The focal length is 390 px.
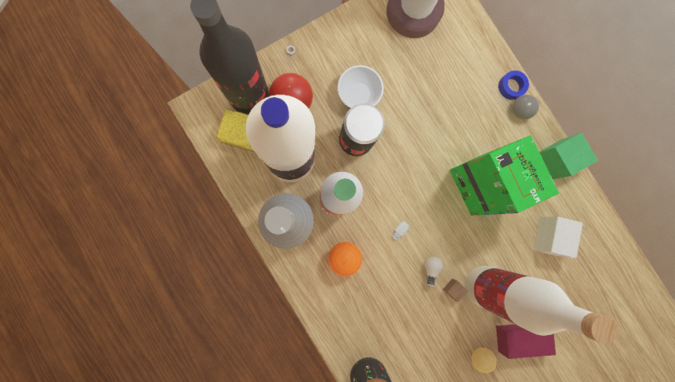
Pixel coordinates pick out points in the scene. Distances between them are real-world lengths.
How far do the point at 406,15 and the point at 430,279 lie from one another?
492mm

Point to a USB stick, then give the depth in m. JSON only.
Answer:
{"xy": [400, 230], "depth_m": 0.718}

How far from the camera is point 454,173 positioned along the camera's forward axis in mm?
727

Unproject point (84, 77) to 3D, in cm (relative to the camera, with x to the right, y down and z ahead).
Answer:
(-98.3, -44.1, 150.8)

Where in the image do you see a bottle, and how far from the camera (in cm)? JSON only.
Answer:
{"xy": [229, 57], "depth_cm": 51.4}

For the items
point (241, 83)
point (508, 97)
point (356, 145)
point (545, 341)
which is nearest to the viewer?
point (241, 83)

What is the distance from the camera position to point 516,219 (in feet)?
2.437

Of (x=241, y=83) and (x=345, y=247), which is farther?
(x=345, y=247)

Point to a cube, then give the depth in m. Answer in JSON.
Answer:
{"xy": [568, 156], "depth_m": 0.698}

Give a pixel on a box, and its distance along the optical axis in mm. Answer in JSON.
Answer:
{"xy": [505, 180], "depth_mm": 570}

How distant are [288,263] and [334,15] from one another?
48.3 cm

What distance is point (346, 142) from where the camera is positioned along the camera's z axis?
0.659 meters

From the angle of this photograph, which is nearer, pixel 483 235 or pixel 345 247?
pixel 345 247

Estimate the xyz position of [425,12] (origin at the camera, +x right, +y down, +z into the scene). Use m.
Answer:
(0.160, -0.326, 0.707)

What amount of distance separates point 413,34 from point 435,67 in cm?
7.6

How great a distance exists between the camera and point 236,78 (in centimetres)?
55.0

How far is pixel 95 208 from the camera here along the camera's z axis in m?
1.470

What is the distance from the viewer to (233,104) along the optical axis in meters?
0.680

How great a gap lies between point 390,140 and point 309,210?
28.3 cm

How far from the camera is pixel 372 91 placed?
29.03 inches

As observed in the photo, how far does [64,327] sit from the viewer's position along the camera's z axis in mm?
1428
